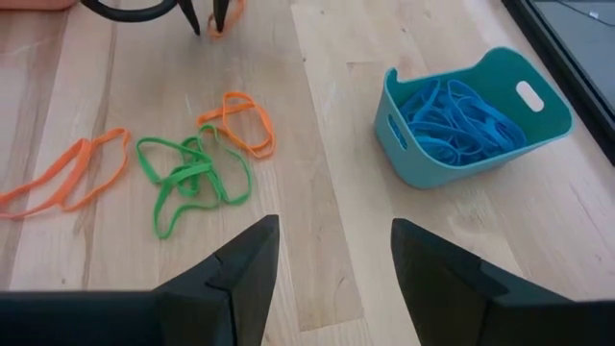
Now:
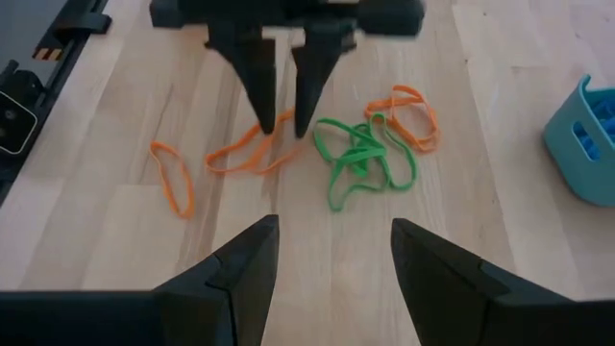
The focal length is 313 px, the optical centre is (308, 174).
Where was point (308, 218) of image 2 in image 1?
[131, 252]
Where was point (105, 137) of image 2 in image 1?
out of view
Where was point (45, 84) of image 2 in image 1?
out of view
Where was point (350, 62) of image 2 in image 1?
[182, 71]
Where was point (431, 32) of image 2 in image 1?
[269, 34]
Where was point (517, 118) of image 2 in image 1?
[352, 113]
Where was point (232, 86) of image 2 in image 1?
[35, 109]
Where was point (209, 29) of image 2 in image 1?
moved
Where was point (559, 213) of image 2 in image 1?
[390, 201]
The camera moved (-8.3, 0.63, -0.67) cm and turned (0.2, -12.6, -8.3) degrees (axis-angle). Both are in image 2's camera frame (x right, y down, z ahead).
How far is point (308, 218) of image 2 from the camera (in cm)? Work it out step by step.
Same point in image 1: (131, 252)
Lens distortion: small
Corrected for the turn = (131, 252) rotated by (-0.2, 12.6, 8.3) degrees = (204, 227)
Parallax in x = 204 - 308 = -104 px
Pixels from centre = 204 - 308 = -104 px
Depth = (focal length * move right - pixels from centre * move ahead) / parallax = (313 * (-8.3) - (-104) * (-0.67)) / (-104) = (-2597.9 - 69.68) / (-104) = -2667.58 / (-104) = 25.6 cm
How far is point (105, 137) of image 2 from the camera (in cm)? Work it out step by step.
Same point in image 1: out of view, so can't triangulate
Depth by eye ~ 28.9 cm
